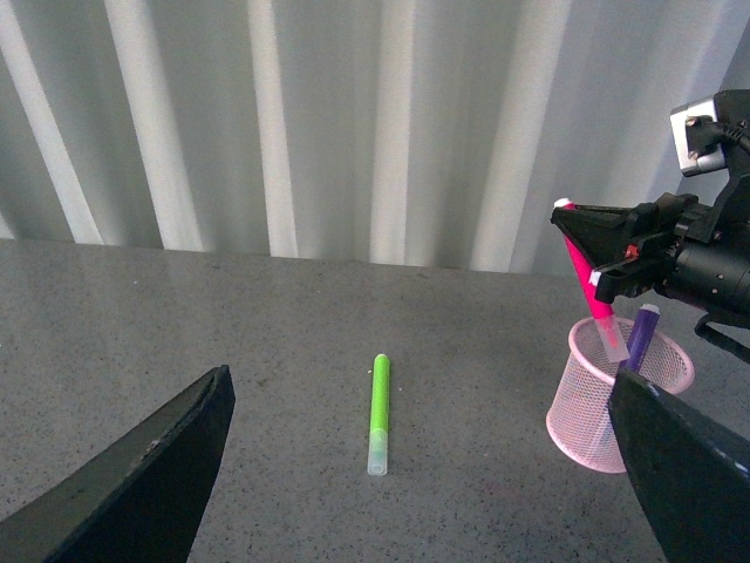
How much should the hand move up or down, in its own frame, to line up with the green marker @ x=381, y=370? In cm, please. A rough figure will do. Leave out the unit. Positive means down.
23
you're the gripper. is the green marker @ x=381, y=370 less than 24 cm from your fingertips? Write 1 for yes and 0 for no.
0
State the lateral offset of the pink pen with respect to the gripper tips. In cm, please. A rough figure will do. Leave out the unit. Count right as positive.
15
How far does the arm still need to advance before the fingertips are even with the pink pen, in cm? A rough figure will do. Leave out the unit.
20
